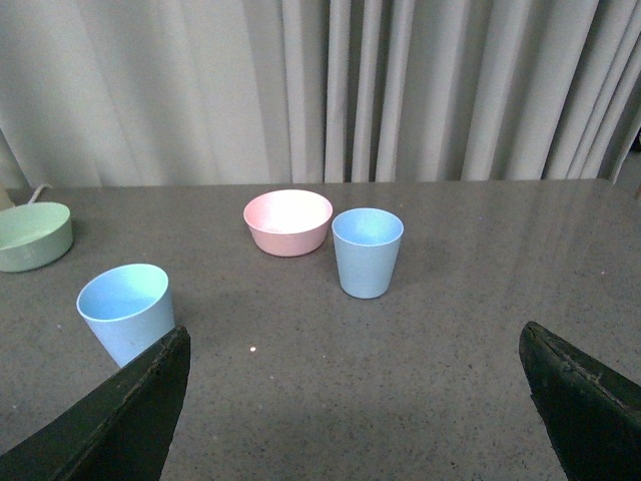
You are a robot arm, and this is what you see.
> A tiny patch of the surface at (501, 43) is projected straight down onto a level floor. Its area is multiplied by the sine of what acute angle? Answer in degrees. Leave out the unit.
5
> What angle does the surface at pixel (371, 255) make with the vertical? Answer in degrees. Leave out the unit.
11
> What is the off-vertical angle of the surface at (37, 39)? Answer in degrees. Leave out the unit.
3
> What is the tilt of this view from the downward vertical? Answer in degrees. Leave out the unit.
58
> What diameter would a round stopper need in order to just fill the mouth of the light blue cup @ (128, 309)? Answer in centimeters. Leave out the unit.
7.2
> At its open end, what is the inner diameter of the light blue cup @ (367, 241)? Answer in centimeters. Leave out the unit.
7.1
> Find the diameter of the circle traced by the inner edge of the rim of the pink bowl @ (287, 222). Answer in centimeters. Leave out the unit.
11.5
